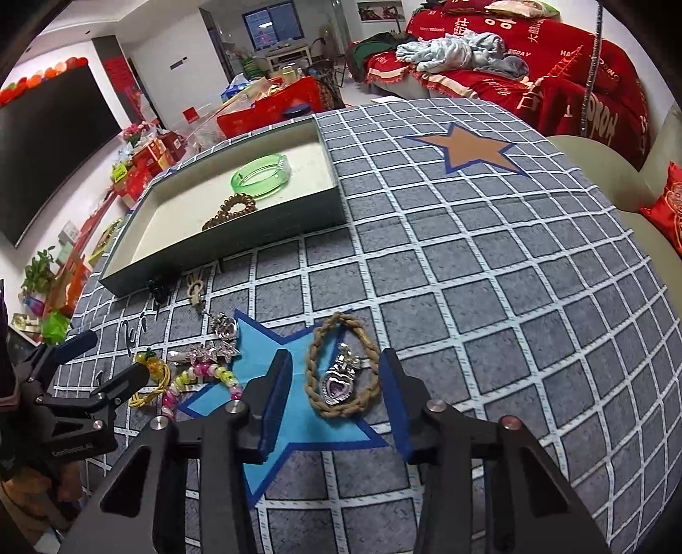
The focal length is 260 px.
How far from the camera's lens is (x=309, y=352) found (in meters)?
0.153

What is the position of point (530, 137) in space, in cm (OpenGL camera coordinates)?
(30.1, 23.5, -26.2)

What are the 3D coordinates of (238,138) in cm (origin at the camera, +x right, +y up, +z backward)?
(-18.6, 29.7, -42.4)

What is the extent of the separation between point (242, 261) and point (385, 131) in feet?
0.886

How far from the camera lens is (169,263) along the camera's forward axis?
0.218 m

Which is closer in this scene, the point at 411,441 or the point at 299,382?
the point at 411,441

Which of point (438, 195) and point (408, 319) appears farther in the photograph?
point (438, 195)

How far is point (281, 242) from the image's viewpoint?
8.71 inches

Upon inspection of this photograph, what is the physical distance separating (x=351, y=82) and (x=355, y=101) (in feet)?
3.670

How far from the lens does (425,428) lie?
0.069 m

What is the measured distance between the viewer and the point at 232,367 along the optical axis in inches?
6.42

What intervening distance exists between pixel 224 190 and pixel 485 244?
0.300m

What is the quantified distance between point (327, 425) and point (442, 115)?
1.467ft

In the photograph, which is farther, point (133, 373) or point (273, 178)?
point (273, 178)

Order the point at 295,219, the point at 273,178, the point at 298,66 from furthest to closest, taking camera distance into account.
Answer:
the point at 298,66
the point at 273,178
the point at 295,219

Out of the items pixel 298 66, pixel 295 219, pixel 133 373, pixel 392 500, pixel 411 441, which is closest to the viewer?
pixel 411 441

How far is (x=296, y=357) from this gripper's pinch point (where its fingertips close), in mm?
39

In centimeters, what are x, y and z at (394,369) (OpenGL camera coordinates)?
(2.4, -3.1, -9.8)

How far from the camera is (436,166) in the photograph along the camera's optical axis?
24.4cm

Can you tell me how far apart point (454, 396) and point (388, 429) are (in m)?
0.040

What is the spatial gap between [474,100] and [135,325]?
2.115ft

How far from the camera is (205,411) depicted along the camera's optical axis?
0.148m

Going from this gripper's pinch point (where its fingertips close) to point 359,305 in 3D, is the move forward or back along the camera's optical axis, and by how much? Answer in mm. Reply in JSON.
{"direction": "forward", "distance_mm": 41}

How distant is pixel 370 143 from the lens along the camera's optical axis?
0.981 feet

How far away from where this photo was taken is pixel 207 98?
10.551ft

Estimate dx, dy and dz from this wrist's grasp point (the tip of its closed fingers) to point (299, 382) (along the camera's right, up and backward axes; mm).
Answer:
(-22, -18, -20)

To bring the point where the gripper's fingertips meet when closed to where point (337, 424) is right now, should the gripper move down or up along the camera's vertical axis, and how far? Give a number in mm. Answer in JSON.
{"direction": "down", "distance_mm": 36}
